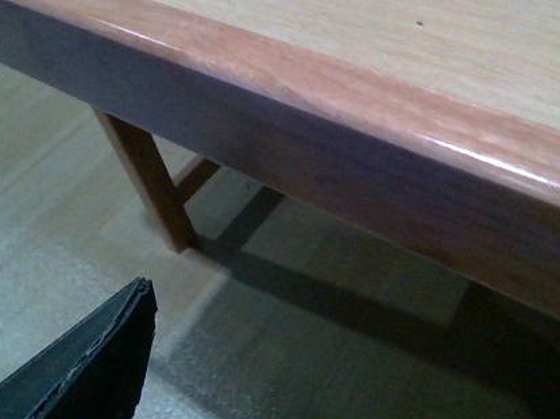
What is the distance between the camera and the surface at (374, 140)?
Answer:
11.8 centimeters
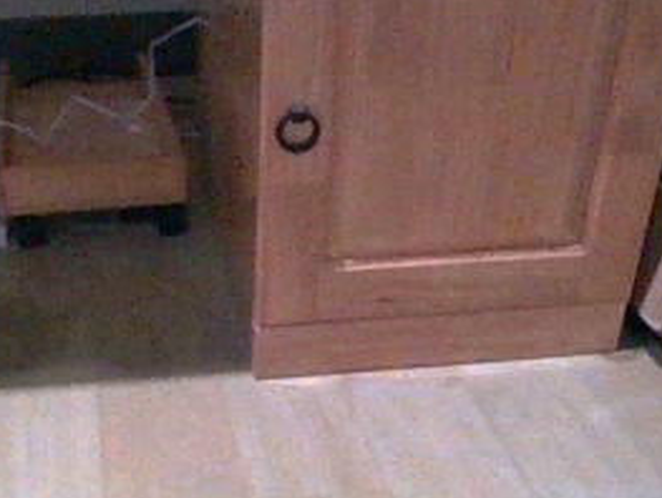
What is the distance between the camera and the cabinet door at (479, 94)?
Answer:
96.8 centimeters
